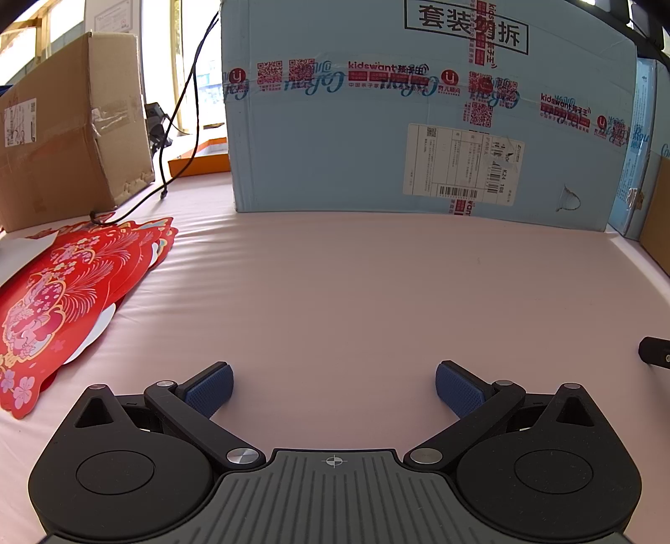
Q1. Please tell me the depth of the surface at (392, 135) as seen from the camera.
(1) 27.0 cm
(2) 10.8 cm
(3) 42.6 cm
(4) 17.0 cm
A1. 1

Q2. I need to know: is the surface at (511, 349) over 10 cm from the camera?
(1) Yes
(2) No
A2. 1

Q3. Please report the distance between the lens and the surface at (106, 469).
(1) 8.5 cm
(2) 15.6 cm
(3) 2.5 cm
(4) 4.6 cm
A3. 4

